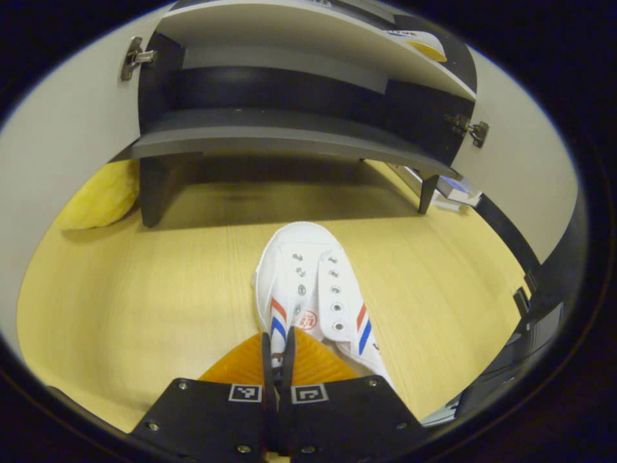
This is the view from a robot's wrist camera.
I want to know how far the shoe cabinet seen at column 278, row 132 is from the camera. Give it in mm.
Approx. 163 millimeters.
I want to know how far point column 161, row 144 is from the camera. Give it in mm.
Approx. 113 millimeters.
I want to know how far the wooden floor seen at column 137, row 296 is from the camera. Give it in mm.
Approx. 124 millimeters.
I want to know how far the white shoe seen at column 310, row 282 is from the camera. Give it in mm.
Approx. 150 millimeters.
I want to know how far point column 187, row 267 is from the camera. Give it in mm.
Approx. 163 millimeters.
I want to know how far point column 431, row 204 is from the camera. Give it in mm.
Approx. 391 millimeters.
